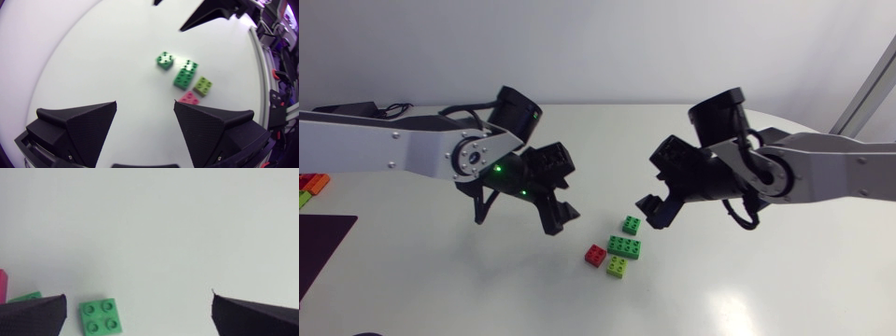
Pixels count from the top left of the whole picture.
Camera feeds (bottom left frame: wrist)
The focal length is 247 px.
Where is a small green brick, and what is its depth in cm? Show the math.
Position in the image: (101, 317)
Edge pixels: (80, 322), (118, 314)
Span in the image = √((118 − 80)² + (322 − 314)²) = 39 px
Physical span ≈ 3.2 cm
Depth = focal length × physical span ÷ span in the image = 247 × 3.2 ÷ 39 = 20.3 cm
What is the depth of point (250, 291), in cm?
26.5
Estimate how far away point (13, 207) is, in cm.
24.6
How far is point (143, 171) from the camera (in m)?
0.32
